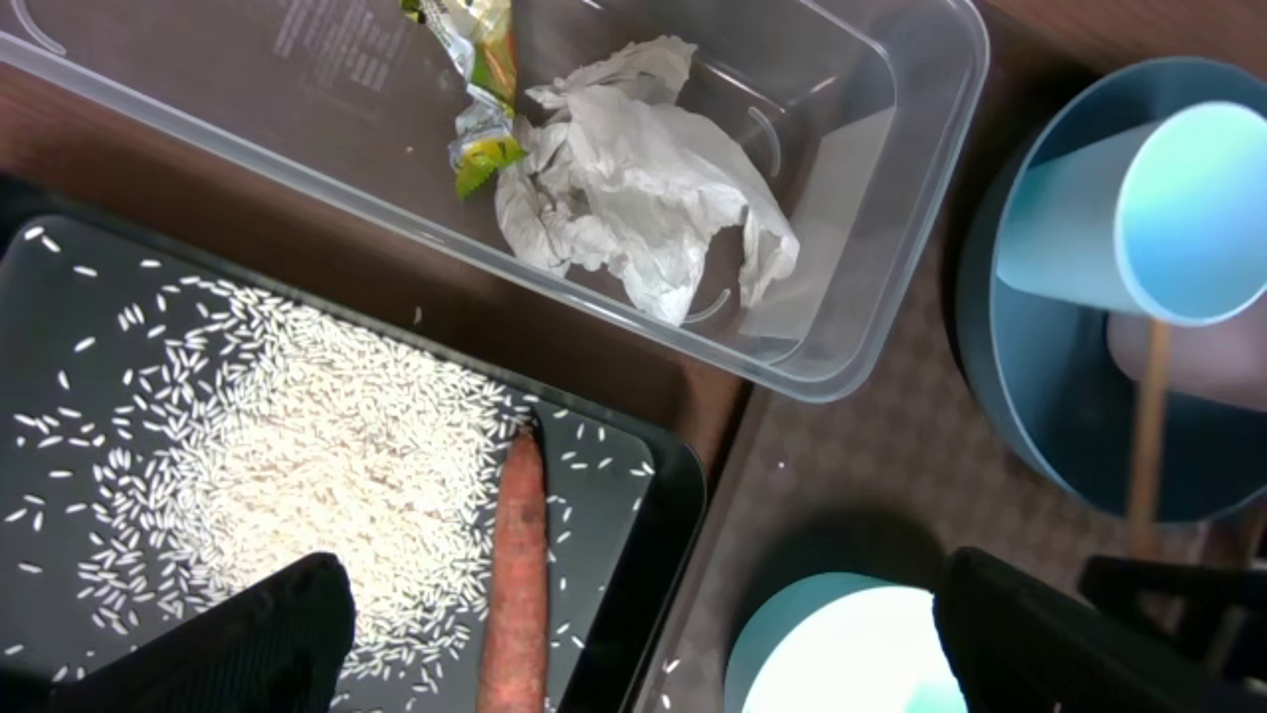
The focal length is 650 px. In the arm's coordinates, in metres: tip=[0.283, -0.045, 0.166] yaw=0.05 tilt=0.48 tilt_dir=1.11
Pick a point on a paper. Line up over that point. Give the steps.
Paper: pixel (636, 179)
Spot straight below the gripper: (531, 423)
Gap right in the picture ≈ 0.029 m
Gap up in the picture ≈ 0.089 m
Picture right, in the arm's axes = (cos(yaw), sin(yaw)) = (cos(0.05), sin(0.05)) = (0.999, 0.050)
Picture up, in the arm's axes = (-sin(yaw), cos(yaw)) = (-0.050, 0.999)
Move = gap right × picture right + gap up × picture up = 0.029 × (0.999, 0.050) + 0.089 × (-0.050, 0.999) = (0.025, 0.090) m
Target = tip + move = (0.283, -0.045) + (0.025, 0.090) = (0.308, 0.045) m
Length of the move = √(0.025² + 0.090²) = 0.093 m
Lined up to begin with (within 0.02 m)? 0.093 ≥ 0.02, so no
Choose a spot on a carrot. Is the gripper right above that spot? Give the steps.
Carrot: pixel (511, 672)
Spot straight below the gripper: (531, 423)
Gap right in the picture ≈ -0.010 m
Gap up in the picture ≈ -0.092 m
Picture right, in the arm's axes = (cos(yaw), sin(yaw)) = (cos(0.05), sin(0.05)) = (0.999, 0.050)
Picture up, in the arm's axes = (-sin(yaw), cos(yaw)) = (-0.050, 0.999)
Move = gap right × picture right + gap up × picture up = -0.010 × (0.999, 0.050) + (-0.092) × (-0.050, 0.999) = (-0.005, -0.092) m
Target = tip + move = (0.283, -0.045) + (-0.005, -0.092) = (0.278, -0.137) m
Length of the move = √((-0.005)² + (-0.092)²) = 0.092 m
Lined up (within 0.02 m)? 0.092 ≥ 0.02, so no
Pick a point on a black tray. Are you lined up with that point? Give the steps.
Black tray: pixel (622, 553)
Spot straight below the gripper: (531, 423)
Gap right in the picture ≈ 0.038 m
Gap up in the picture ≈ -0.057 m
Picture right, in the arm's axes = (cos(yaw), sin(yaw)) = (cos(0.05), sin(0.05)) = (0.999, 0.050)
Picture up, in the arm's axes = (-sin(yaw), cos(yaw)) = (-0.050, 0.999)
Move = gap right × picture right + gap up × picture up = 0.038 × (0.999, 0.050) + (-0.057) × (-0.050, 0.999) = (0.041, -0.055) m
Target = tip + move = (0.283, -0.045) + (0.041, -0.055) = (0.324, -0.100) m
Length of the move = √(0.041² + (-0.055)²) = 0.069 m
Lined up (within 0.02 m)? 0.069 ≥ 0.02, so no
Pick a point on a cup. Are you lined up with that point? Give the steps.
Cup: pixel (1176, 218)
Spot straight below the gripper: (531, 423)
Gap right in the picture ≈ 0.266 m
Gap up in the picture ≈ 0.088 m
Picture right, in the arm's axes = (cos(yaw), sin(yaw)) = (cos(0.05), sin(0.05)) = (0.999, 0.050)
Picture up, in the arm's axes = (-sin(yaw), cos(yaw)) = (-0.050, 0.999)
Move = gap right × picture right + gap up × picture up = 0.266 × (0.999, 0.050) + 0.088 × (-0.050, 0.999) = (0.261, 0.101) m
Target = tip + move = (0.283, -0.045) + (0.261, 0.101) = (0.544, 0.056) m
Length of the move = √(0.261² + 0.101²) = 0.280 m
Lined up (within 0.02 m)? 0.280 ≥ 0.02, so no
